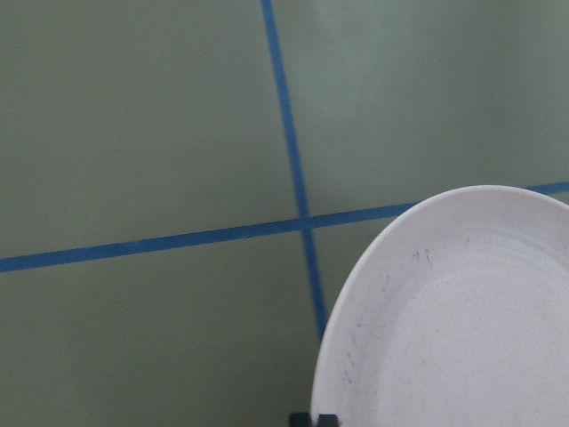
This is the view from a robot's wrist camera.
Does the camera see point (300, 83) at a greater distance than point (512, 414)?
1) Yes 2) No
1
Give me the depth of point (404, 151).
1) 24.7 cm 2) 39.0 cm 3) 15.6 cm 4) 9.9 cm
2
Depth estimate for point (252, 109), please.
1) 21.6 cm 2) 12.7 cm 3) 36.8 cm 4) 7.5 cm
3
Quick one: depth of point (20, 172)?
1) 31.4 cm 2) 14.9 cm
1
